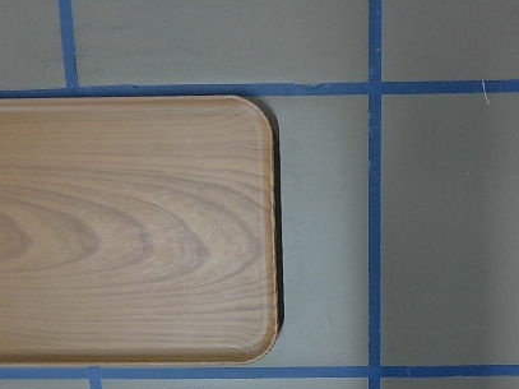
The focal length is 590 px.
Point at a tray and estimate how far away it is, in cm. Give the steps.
Location: (98, 230)
Edge pixels: (97, 98), (99, 362)
Size in pixels = sqrt((99 - 97)^2 + (362 - 98)^2) = 264 px
Actual size ≈ 22.6 cm
Depth = focal length * actual size / size in pixels = 590 * 22.6 / 264 = 50.5 cm
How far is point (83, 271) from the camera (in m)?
0.498
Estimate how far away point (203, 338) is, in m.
0.505
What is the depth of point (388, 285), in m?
0.497
